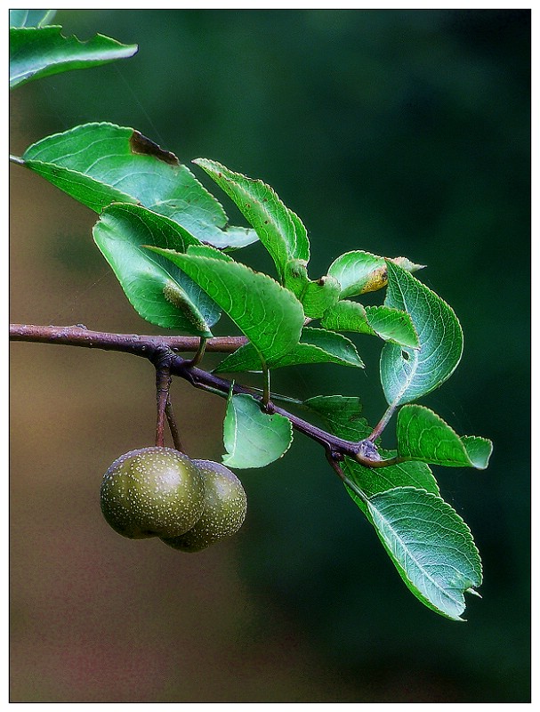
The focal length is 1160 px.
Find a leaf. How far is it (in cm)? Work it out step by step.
Location: (131, 179)
Opposite edges: (38, 141), (255, 236)
Span in pixels = √((255 - 38)² + (236 - 141)²) = 237 px
Physical span ≈ 5.6 cm
Depth = focal length · physical span / span in pixels = 1160 · 5.6 / 237 = 27.4 cm
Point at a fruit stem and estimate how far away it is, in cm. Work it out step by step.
Location: (161, 400)
Opposite edges: (159, 447), (163, 365)
Span in pixels = √((163 - 159)² + (447 - 365)²) = 82 px
Physical span ≈ 1.8 cm
Depth = focal length · physical span / span in pixels = 1160 · 1.8 / 82 = 25.5 cm
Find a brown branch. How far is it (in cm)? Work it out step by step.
Location: (191, 375)
Opposite edges: (12, 324), (399, 460)
Span in pixels = √((399 - 12)² + (460 - 324)²) = 410 px
Physical span ≈ 9.2 cm
Depth = focal length · physical span / span in pixels = 1160 · 9.2 / 410 = 26.0 cm
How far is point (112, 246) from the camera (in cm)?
24.0
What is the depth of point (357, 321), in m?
0.237
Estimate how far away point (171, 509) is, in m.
0.243
